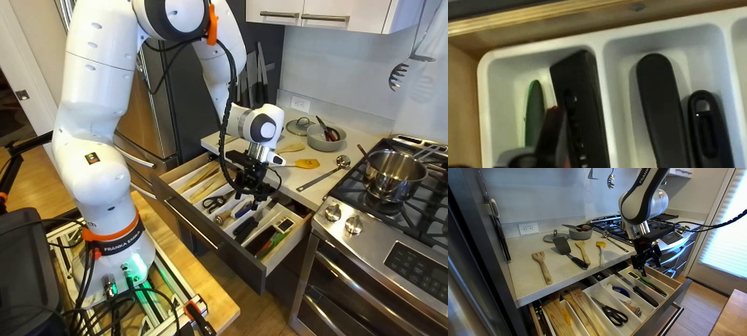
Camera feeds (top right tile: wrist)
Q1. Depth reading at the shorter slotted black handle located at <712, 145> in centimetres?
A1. 29.9 centimetres.

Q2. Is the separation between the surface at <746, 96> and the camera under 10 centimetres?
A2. No.

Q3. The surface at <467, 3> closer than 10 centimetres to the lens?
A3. No.

